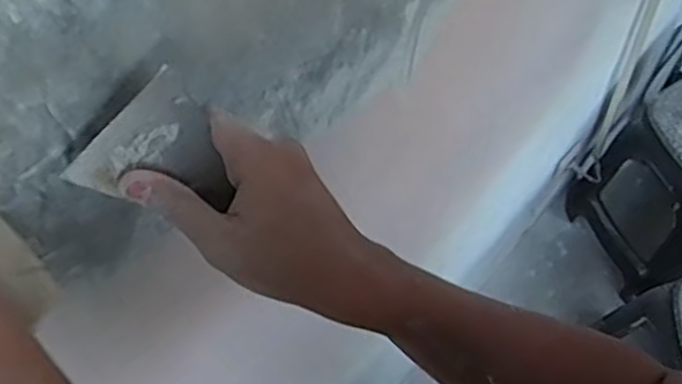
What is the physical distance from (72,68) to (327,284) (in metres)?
0.16

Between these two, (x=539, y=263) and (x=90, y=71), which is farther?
(x=539, y=263)

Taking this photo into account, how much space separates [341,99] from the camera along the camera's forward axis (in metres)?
0.53

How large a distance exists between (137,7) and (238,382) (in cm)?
90.1

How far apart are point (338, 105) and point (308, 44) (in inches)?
3.22

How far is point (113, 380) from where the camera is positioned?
108.3 centimetres

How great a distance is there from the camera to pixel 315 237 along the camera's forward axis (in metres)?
0.36

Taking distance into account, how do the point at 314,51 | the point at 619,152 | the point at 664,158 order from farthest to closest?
the point at 619,152
the point at 664,158
the point at 314,51

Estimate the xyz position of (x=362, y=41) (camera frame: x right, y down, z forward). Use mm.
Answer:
(16, -111, 509)

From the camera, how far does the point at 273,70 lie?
0.45 metres

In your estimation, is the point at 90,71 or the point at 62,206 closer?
the point at 90,71

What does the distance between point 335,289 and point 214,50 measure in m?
0.15

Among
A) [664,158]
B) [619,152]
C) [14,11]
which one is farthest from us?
[619,152]

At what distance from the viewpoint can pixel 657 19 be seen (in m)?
1.17

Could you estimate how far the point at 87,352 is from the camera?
1070mm

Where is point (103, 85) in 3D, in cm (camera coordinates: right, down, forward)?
(-11.5, -5.2, 34.5)

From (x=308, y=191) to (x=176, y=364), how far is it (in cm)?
84.2

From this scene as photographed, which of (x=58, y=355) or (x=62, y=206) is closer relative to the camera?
(x=62, y=206)

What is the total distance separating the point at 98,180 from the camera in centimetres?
35.1

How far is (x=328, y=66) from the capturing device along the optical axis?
0.49 meters

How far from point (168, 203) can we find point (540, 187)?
1.24m

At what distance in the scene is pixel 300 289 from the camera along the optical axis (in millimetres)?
367

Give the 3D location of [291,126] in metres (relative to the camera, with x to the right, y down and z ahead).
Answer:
(-0.035, -0.047, 0.501)
